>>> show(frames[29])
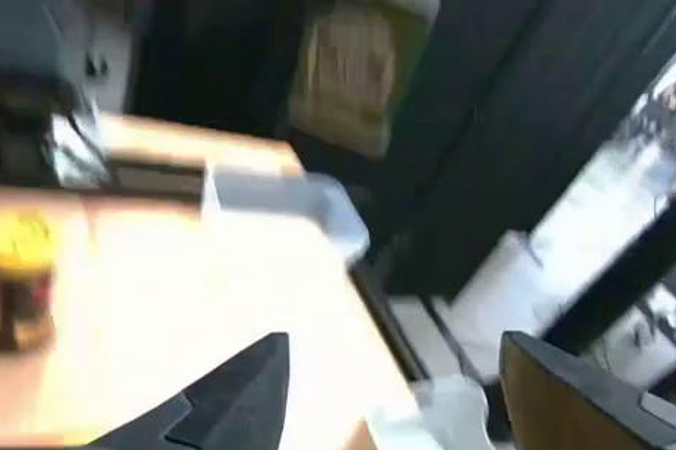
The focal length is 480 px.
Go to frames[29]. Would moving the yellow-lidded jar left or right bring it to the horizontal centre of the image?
right

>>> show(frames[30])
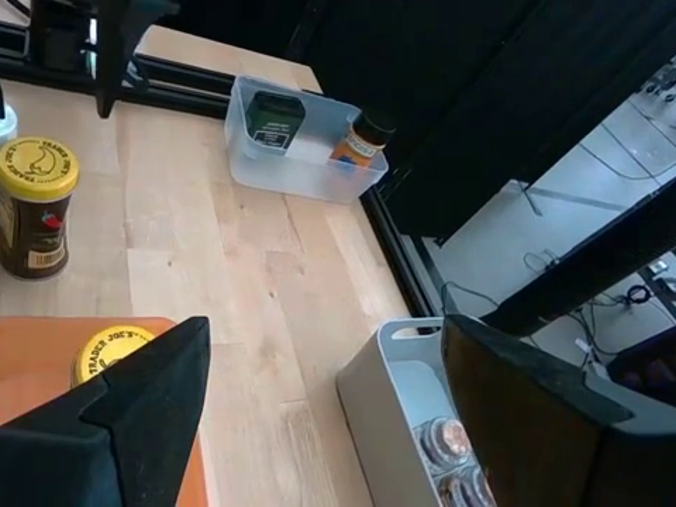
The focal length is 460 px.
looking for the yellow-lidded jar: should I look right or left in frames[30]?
left

